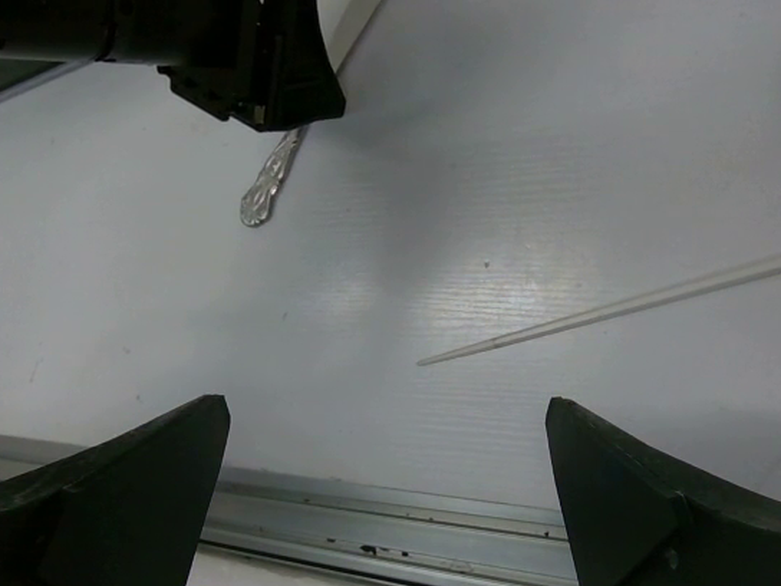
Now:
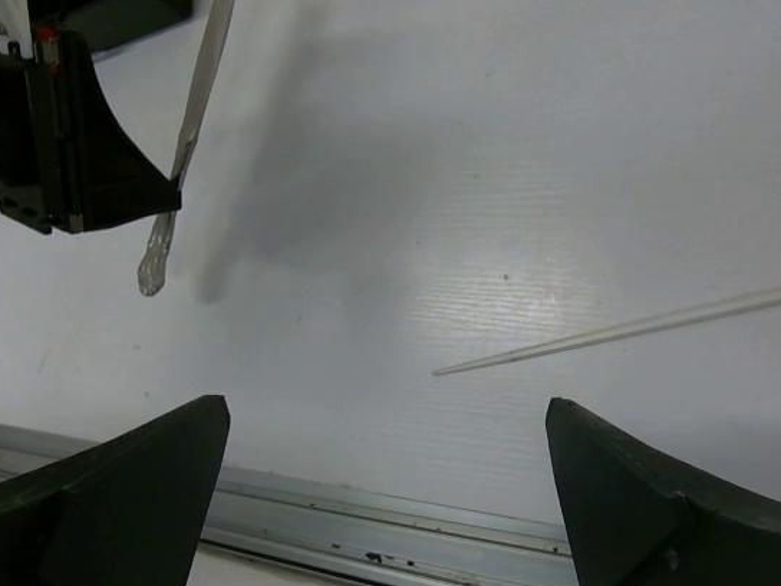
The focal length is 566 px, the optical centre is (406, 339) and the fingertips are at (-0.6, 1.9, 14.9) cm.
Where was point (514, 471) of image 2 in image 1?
[503, 457]
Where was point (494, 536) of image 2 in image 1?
[486, 523]
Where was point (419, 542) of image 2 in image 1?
[413, 532]
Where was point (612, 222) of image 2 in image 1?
[588, 204]
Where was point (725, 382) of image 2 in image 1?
[705, 361]
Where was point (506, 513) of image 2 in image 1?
[496, 499]
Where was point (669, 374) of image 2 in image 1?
[650, 354]
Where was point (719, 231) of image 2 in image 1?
[694, 210]
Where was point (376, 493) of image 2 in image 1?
[369, 485]
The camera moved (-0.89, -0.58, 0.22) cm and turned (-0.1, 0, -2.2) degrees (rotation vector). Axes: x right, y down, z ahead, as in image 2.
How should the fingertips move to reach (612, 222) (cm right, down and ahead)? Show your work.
Same point in image 1: (588, 204)
Lens distortion: small
With the camera's turn undone = (588, 204) rotated by (0.1, 0, 2.2) degrees = (593, 210)
Parallax in x = 593 − 612 = -19 px
Pixels from centre = 593 − 406 = 187 px
Depth = (focal length × move right − pixels from centre × move ahead) / parallax = (566 × (-0.89) − 187 × 0.22) / (-19) = (-503.74 − 41.14) / (-19) = -544.88 / (-19) = 28.7 cm
Right of the camera = (x − centre x) × depth / focal length = (612 − 406) × 28.7 / 566 = 10.4 cm
Down from the camera = (y − centre y) × depth / focal length = (222 − 339) × 28.7 / 566 = -5.9 cm
From the fingertips = (right, down, depth) − fingertips = (10.4, -5.9, 28.7) − (-0.6, 1.9, 14.9) = (11.0, -7.8, 13.8) cm
Would closing now pinch that exact spot? no
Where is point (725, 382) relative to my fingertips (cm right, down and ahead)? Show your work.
Same point in image 1: (705, 361)
Lens distortion: small
With the camera's turn undone = (705, 361) rotated by (0.1, 0, 2.2) degrees = (704, 371)
Parallax in x = 704 − 725 = -21 px
Pixels from centre = 704 − 406 = 298 px
Depth = (focal length × move right − pixels from centre × move ahead) / parallax = (566 × (-0.89) − 298 × 0.22) / (-21) = (-503.74 − 65.56) / (-21) = -569.3 / (-21) = 27.1 cm
Right of the camera ≈ 15.5 cm
Down from the camera ≈ 2.1 cm
From the fingertips = (right, down, depth) − fingertips = (15.5, 2.1, 27.1) − (-0.6, 1.9, 14.9) = (16.1, 0.2, 12.2) cm
Would closing now pinch that exact spot? no
